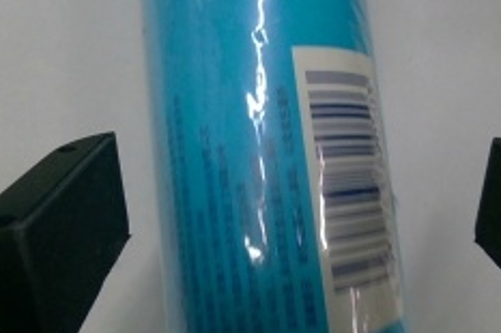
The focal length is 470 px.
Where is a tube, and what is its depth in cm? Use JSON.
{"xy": [278, 175], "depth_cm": 9.2}
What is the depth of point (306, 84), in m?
0.09
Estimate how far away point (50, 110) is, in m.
0.15
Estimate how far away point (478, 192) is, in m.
0.15
